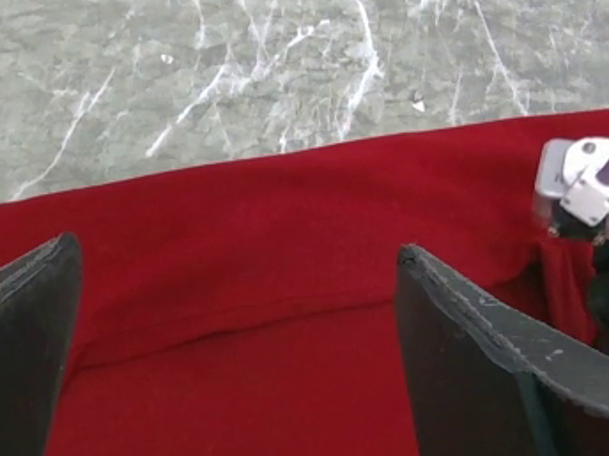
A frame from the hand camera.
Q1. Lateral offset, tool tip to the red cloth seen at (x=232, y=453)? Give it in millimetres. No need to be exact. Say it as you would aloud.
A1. left by ten millimetres

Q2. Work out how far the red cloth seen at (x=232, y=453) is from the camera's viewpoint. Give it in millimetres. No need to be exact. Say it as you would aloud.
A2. three hundred forty-nine millimetres

